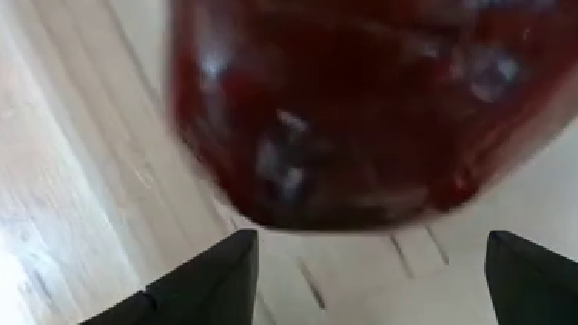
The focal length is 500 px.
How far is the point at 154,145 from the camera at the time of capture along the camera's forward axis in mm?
148

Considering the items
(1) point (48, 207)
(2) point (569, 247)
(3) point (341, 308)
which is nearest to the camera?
(2) point (569, 247)

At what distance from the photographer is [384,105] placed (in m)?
0.07

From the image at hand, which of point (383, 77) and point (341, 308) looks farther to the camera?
point (341, 308)

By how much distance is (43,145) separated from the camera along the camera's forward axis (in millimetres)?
158

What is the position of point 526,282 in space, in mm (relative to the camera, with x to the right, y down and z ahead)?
(41, 21, 83)

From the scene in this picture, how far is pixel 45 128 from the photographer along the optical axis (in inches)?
6.17

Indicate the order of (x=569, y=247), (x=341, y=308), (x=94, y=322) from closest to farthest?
(x=94, y=322) → (x=569, y=247) → (x=341, y=308)

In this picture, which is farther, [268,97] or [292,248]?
[292,248]

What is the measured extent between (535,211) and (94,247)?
0.422 feet

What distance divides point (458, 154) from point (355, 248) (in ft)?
0.22

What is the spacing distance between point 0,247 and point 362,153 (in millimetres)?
144

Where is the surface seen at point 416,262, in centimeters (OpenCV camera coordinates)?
(3.4, 2.7, 13.2)

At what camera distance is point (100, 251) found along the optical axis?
15.9 centimetres

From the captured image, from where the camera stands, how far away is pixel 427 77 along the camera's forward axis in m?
0.07

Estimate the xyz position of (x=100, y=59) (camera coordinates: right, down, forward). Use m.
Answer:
(-0.054, -0.030, 0.147)

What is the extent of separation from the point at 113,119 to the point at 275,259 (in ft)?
0.20

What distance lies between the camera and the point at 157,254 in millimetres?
154

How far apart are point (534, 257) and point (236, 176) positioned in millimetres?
53

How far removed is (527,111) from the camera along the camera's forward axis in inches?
2.90

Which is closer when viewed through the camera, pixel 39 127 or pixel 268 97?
pixel 268 97

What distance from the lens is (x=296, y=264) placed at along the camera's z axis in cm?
14.2
